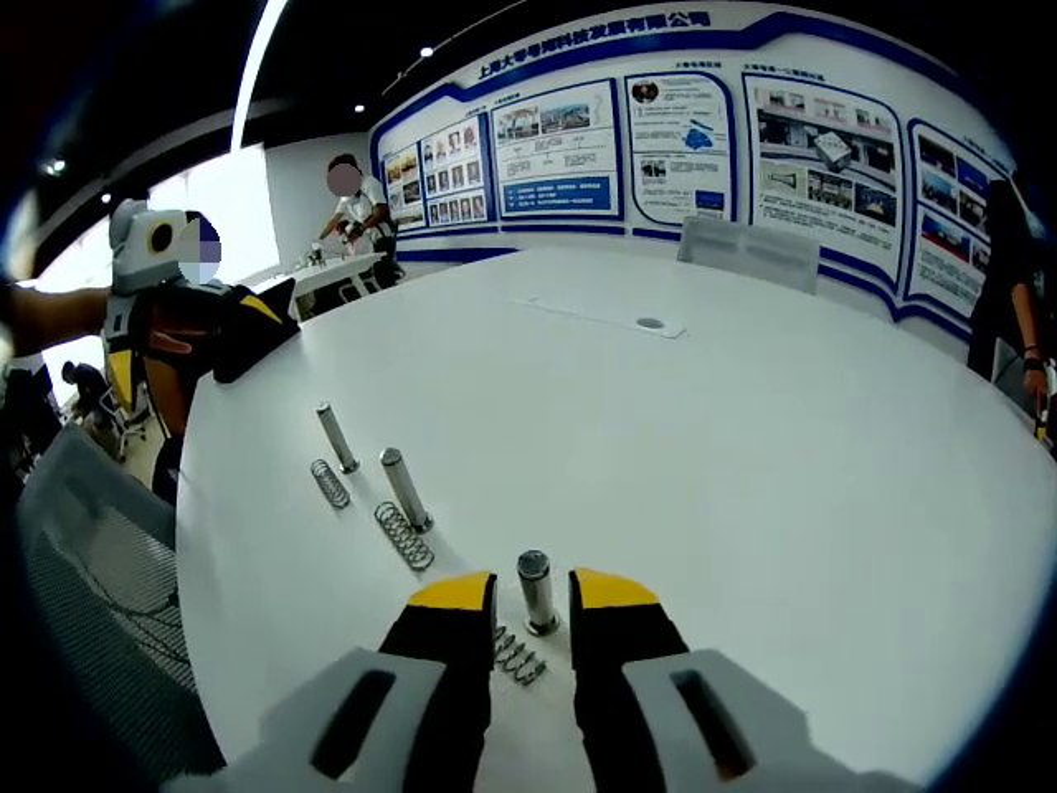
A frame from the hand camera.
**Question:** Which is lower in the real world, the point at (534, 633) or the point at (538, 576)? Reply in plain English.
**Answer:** The point at (534, 633) is lower.

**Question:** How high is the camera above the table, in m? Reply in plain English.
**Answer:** The camera is at 0.162 m.

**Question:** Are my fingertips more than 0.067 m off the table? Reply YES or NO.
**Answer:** NO

